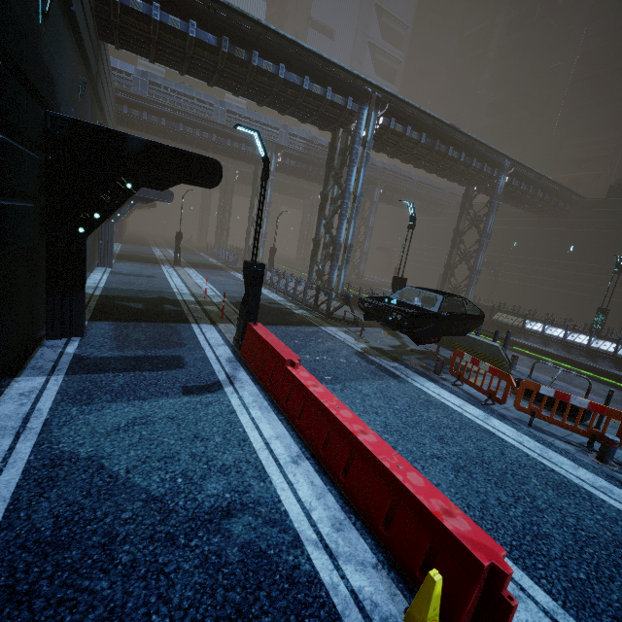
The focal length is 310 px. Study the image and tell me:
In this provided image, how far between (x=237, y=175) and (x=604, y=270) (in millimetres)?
42875

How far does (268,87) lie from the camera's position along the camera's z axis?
15.2 metres

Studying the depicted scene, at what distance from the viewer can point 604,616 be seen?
10.6 ft

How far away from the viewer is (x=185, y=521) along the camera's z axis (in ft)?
11.4

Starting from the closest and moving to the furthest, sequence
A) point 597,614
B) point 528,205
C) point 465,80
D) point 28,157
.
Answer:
point 597,614 < point 28,157 < point 528,205 < point 465,80

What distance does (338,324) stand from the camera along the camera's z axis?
14.0 m

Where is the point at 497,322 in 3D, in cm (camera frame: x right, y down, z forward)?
(1352, 81, 2259)

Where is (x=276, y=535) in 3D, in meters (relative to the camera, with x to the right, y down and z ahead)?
(-0.39, 2.52, 3.48)

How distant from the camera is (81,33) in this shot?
9.67m

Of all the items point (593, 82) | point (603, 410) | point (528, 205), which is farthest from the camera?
point (593, 82)

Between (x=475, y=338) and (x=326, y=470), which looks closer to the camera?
(x=326, y=470)

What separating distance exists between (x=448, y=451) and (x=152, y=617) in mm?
4912

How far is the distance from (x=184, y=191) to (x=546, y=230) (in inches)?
3028

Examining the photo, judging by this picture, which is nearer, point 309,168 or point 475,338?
point 475,338

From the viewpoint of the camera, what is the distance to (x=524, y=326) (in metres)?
21.0

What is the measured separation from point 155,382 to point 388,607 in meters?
5.30

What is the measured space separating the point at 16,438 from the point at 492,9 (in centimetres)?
8297

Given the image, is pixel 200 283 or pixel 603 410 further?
pixel 200 283

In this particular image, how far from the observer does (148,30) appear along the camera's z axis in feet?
40.7

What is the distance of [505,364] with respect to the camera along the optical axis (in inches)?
430

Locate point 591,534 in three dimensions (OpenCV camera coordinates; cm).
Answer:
(388, 308, 430)

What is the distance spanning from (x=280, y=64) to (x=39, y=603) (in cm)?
1844

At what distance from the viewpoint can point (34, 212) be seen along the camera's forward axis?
6043 mm
